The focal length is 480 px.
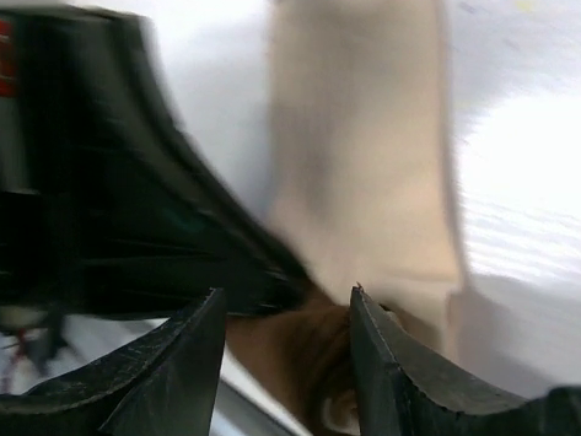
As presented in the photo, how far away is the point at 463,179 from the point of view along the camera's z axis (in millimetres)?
158

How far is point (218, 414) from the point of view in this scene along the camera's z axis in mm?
235

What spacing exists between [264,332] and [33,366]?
329 millimetres

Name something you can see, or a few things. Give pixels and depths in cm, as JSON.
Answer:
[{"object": "beige socks", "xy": [360, 161], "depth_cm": 18.9}, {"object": "brown cuff", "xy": [300, 353], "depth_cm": 16.1}]

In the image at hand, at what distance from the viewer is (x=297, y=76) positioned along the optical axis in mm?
219

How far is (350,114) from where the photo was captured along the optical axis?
0.195 metres

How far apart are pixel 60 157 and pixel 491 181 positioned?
13.5 cm

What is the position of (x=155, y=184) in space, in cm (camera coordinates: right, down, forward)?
(-4.6, -1.1, 16.5)

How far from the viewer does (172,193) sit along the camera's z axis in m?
0.166

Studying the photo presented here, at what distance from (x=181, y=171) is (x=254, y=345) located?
0.067 m

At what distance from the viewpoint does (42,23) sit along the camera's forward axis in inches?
5.44

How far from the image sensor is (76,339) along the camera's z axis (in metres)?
0.366

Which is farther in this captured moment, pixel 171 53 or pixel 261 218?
pixel 171 53

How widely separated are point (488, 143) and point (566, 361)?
70 mm

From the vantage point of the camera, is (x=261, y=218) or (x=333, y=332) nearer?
(x=333, y=332)

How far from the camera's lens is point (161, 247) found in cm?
17.4

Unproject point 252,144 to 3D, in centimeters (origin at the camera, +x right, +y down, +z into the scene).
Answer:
(-1.9, -3.6, 23.9)
